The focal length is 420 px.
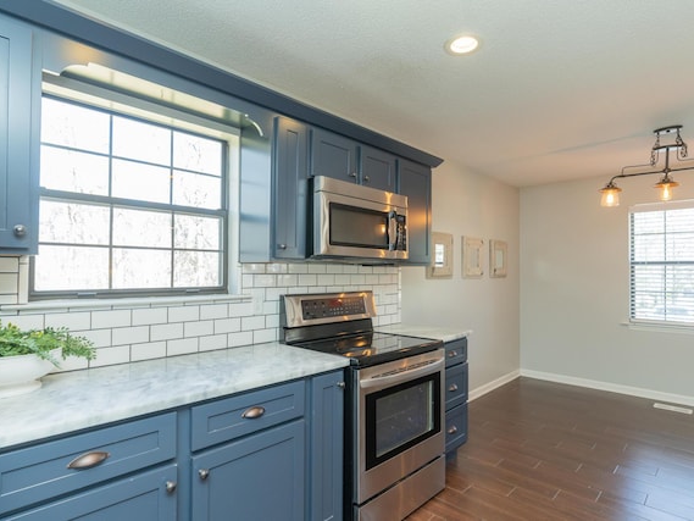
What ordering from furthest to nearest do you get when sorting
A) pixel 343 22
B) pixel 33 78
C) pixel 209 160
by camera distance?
pixel 209 160, pixel 343 22, pixel 33 78

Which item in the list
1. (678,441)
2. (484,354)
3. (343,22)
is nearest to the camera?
(343,22)

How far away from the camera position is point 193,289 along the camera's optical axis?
235 cm

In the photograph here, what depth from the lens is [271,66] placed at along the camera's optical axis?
91.3 inches

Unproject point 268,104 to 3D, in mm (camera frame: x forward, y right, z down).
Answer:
(2202, -404, -814)

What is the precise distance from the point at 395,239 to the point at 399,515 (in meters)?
1.61

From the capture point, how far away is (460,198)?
170 inches

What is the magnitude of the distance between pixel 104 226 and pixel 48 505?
1.25 m

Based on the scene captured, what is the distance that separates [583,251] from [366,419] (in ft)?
13.1

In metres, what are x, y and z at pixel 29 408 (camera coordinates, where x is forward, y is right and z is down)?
(1.34, -0.98, 0.46)

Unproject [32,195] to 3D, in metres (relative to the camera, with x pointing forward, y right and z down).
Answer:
(1.50, -1.09, -0.22)

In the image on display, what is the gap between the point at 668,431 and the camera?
346cm

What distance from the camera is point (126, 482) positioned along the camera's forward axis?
1.37m

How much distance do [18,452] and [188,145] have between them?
170 centimetres

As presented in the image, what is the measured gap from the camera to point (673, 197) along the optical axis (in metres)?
4.30

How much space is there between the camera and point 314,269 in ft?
9.33

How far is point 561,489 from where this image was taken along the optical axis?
2.59 m

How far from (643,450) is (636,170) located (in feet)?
9.23

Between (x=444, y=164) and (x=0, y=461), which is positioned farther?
(x=444, y=164)

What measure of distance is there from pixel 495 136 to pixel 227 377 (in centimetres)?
279

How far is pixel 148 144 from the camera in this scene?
2.25m

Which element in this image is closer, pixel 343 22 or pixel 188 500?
pixel 188 500

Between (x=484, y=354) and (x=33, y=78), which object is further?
(x=484, y=354)
